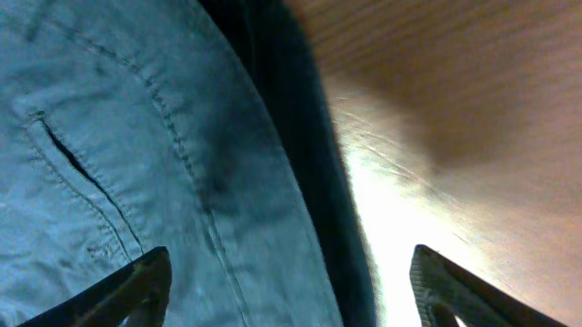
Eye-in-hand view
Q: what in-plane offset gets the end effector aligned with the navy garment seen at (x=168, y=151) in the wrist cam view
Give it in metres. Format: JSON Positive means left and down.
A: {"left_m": 0.06, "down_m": -0.02}
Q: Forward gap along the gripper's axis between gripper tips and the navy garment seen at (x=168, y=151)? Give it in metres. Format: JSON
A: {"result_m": 0.06}
